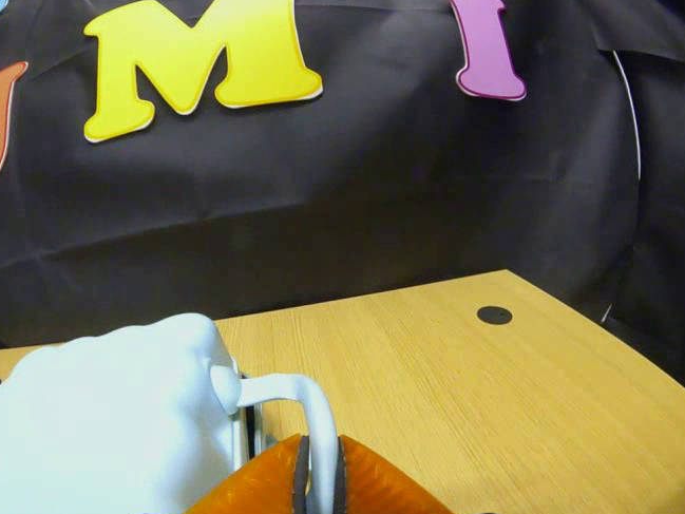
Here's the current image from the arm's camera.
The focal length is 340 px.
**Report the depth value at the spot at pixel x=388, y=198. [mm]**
Maybe 468 mm.

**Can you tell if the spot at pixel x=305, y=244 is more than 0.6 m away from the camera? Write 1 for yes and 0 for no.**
0

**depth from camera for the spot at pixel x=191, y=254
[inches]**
It's about 16.7 in away.

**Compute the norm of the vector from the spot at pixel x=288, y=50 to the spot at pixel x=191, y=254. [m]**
Looks like 0.352 m.

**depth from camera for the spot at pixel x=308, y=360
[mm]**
The depth is 365 mm.

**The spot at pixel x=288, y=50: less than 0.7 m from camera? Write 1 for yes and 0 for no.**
1

